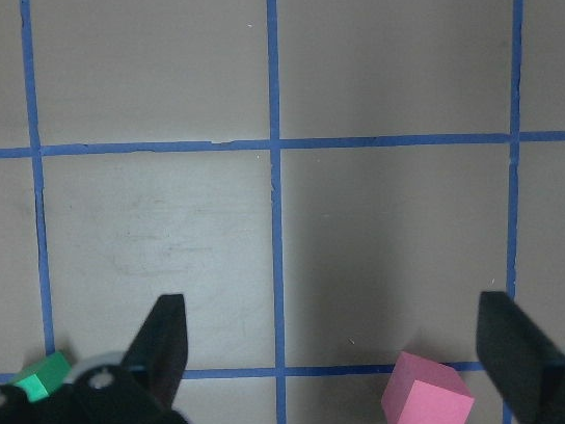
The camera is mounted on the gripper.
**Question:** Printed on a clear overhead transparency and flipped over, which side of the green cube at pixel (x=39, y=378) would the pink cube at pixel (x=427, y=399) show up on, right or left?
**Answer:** left

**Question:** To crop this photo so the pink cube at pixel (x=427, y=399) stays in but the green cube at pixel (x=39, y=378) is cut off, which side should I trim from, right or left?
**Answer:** left

